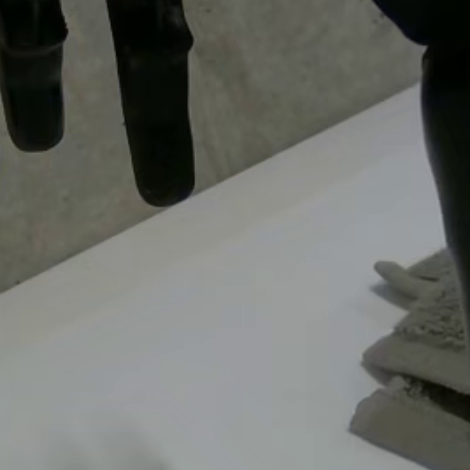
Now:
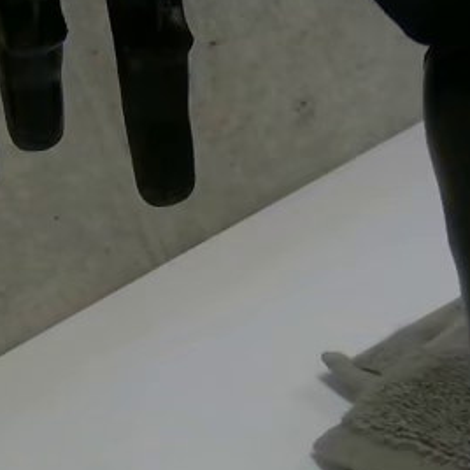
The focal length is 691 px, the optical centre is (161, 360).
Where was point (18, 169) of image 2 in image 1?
[88, 70]
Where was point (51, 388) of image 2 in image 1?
[117, 290]
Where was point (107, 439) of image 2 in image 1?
[178, 335]
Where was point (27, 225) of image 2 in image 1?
[94, 129]
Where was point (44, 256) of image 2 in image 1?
[110, 163]
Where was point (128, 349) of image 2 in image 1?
[196, 255]
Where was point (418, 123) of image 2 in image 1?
out of view
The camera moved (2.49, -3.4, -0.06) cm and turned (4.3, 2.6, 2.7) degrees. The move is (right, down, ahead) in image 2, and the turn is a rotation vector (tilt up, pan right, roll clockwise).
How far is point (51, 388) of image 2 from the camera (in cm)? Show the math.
Same point in image 1: (117, 290)
Lens distortion: small
Corrected for the turn = (117, 290) rotated by (-4.3, -2.6, -2.7) degrees = (84, 345)
Disparity in y = 345 − 388 = -43 px
Pixels from centre = 345 − 360 = -15 px
Depth = (focal length × move down − pixels from centre × move ahead) / disparity = (691 × (-3.4) − (-15) × (-0.06)) / (-43) = (-2349.4 − 0.9) / (-43) = -2350.3 / (-43) = 54.7 cm
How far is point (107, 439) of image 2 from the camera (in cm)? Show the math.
Same point in image 1: (178, 335)
Lens distortion: small
Corrected for the turn = (178, 335) rotated by (-4.3, -2.6, -2.7) degrees = (147, 387)
Disparity in y = 387 − 439 = -52 px
Pixels from centre = 387 − 360 = 27 px
Depth = (focal length × move down − pixels from centre × move ahead) / disparity = (691 × (-3.4) − 27 × (-0.06)) / (-52) = (-2349.4 − (-1.62)) / (-52) = -2347.78 / (-52) = 45.1 cm
